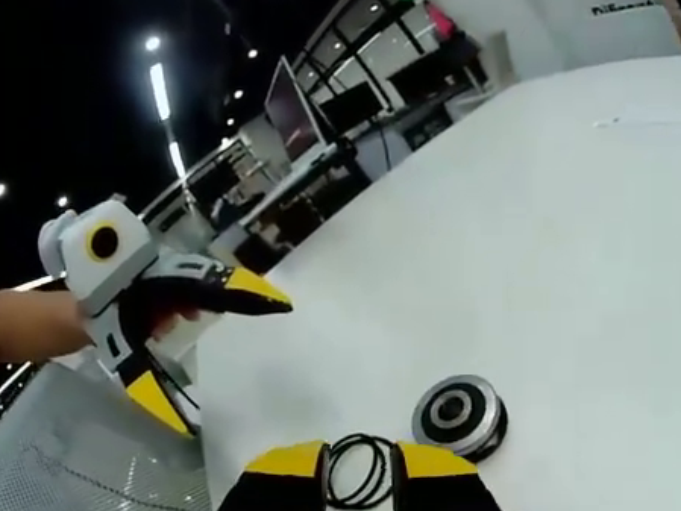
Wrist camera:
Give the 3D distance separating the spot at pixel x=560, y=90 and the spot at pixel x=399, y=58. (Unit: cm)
290.2
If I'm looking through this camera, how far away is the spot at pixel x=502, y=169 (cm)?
36.5
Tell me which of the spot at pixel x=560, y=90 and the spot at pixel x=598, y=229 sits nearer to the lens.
spot at pixel x=598, y=229
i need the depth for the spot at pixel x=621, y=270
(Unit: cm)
13.9
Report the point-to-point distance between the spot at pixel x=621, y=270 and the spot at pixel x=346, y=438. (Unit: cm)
19.7
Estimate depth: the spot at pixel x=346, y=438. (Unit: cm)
16.7
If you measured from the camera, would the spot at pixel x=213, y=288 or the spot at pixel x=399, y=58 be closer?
spot at pixel x=213, y=288
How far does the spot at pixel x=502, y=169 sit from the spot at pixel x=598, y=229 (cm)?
20.9
